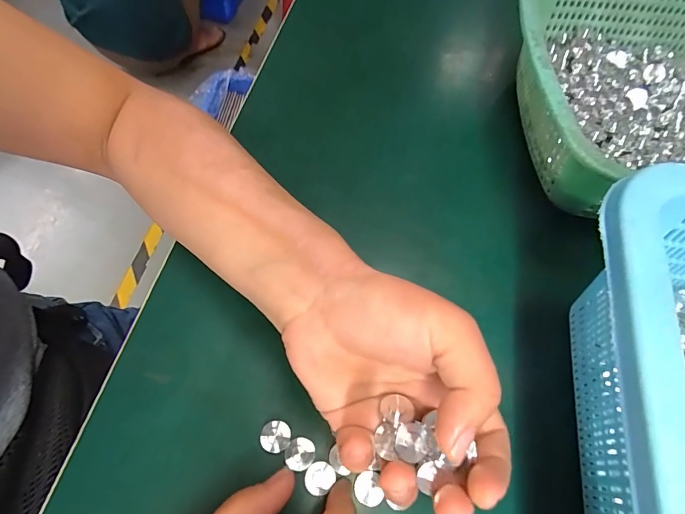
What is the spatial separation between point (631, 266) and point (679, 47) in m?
0.337

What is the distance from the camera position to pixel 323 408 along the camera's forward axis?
6.76 inches

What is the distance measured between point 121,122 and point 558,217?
0.974 feet

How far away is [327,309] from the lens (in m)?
0.157

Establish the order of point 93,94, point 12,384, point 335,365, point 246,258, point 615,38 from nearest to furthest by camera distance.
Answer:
point 335,365 < point 246,258 < point 93,94 < point 12,384 < point 615,38

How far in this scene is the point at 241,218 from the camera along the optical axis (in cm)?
19.0

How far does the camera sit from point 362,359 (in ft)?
0.539

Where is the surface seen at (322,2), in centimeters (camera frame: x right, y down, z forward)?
(-6.0, -80.8, 127.1)

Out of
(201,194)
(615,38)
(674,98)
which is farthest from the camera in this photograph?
(615,38)

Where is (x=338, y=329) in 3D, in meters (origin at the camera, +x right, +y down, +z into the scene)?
(-0.001, 0.030, 0.154)

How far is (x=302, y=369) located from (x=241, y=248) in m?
0.065

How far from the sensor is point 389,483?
0.422 ft

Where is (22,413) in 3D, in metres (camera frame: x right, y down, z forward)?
(-0.212, 0.105, 0.263)

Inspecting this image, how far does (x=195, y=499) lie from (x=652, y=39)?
49.5 cm

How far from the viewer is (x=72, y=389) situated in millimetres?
290

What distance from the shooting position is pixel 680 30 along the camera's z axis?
334 mm

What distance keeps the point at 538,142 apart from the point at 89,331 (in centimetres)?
41.9

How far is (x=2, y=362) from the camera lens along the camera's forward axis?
261 mm

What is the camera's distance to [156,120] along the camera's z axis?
0.235 metres

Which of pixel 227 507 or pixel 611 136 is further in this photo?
pixel 611 136

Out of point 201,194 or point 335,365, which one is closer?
point 335,365

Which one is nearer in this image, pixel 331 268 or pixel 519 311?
pixel 331 268

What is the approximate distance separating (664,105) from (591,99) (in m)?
0.070
